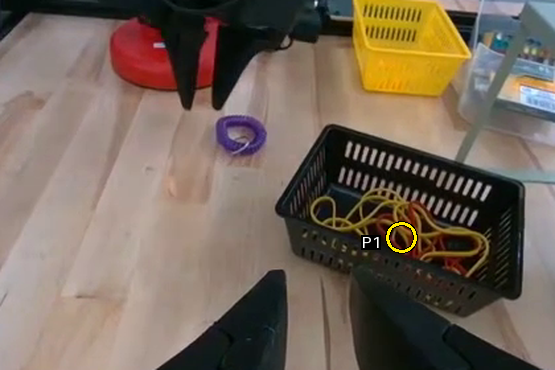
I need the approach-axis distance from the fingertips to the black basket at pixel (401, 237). 21.2 centimeters forward.
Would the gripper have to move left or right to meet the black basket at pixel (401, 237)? I'd say right.
